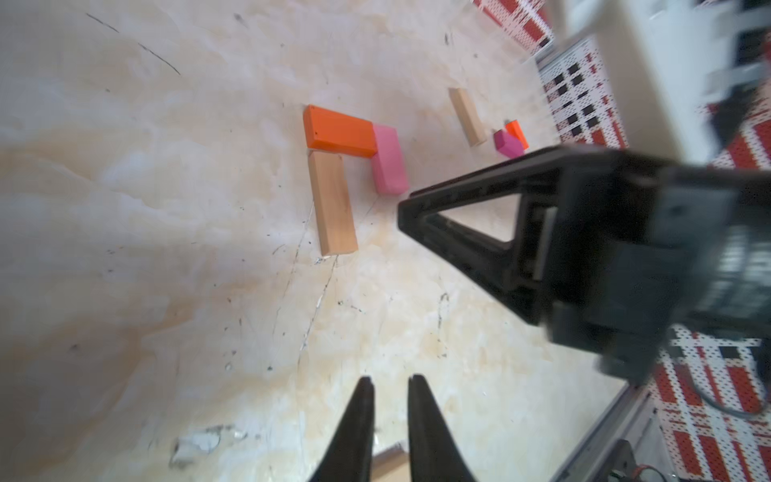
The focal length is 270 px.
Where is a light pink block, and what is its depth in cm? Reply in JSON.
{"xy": [389, 174], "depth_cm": 24.6}
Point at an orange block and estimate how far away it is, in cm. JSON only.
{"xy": [338, 133], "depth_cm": 22.4}
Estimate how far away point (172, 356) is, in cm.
13.9
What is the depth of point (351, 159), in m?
0.24
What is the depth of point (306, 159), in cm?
21.6
